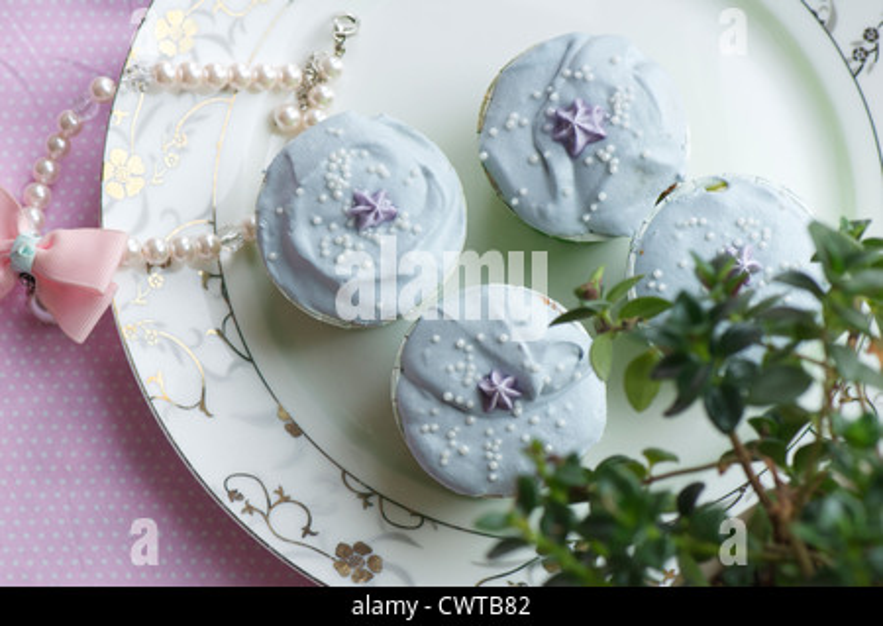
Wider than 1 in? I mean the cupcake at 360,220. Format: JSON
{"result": true}
